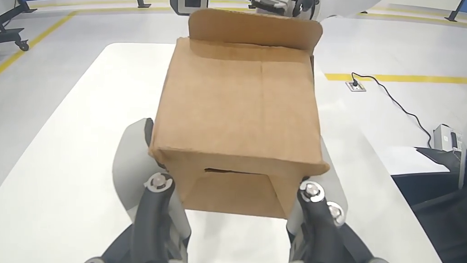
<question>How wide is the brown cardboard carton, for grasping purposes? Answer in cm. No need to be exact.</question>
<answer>8cm.</answer>
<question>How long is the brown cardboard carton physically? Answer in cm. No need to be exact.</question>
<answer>12cm.</answer>
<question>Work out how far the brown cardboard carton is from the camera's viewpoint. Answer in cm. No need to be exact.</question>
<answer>10cm.</answer>
